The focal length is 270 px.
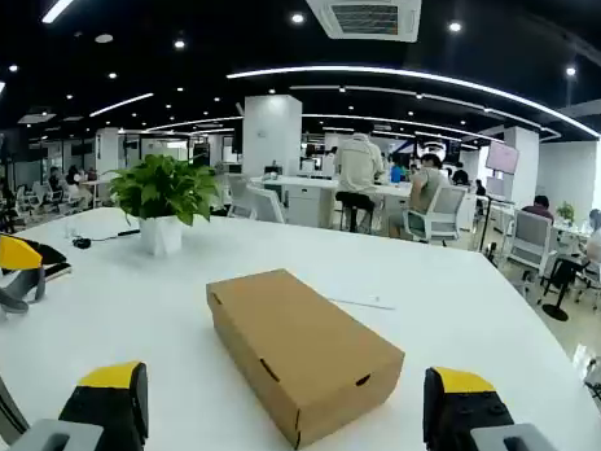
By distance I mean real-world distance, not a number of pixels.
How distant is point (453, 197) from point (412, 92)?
3253mm

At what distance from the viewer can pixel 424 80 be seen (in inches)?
156.73

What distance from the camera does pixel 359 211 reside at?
10.223 feet

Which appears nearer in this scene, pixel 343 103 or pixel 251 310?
pixel 251 310

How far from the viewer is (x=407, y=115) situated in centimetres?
590.1

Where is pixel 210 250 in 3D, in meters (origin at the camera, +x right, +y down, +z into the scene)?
(-0.293, 0.081, 0.855)

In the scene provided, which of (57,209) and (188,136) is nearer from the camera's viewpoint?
(57,209)

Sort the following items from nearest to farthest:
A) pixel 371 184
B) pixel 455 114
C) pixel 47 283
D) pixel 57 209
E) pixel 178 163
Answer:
pixel 47 283
pixel 178 163
pixel 371 184
pixel 57 209
pixel 455 114

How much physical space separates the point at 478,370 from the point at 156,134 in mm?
7264

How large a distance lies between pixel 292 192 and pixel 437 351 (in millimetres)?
3143

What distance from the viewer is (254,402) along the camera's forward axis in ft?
0.985

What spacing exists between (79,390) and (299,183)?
345.9 cm

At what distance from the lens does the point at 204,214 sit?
2.759 feet

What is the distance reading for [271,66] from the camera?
12.626 feet

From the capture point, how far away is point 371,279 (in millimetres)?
722

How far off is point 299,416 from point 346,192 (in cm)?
268.8

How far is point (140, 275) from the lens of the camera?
633 mm

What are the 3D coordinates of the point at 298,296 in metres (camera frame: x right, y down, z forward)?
(-0.002, 0.110, 0.417)

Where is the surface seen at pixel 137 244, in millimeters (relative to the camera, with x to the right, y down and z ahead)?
(-590, 59, 867)

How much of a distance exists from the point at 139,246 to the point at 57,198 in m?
5.728

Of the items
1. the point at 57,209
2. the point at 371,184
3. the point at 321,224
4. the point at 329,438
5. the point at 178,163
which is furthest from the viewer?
the point at 57,209

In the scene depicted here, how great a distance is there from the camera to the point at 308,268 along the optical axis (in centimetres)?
76.9
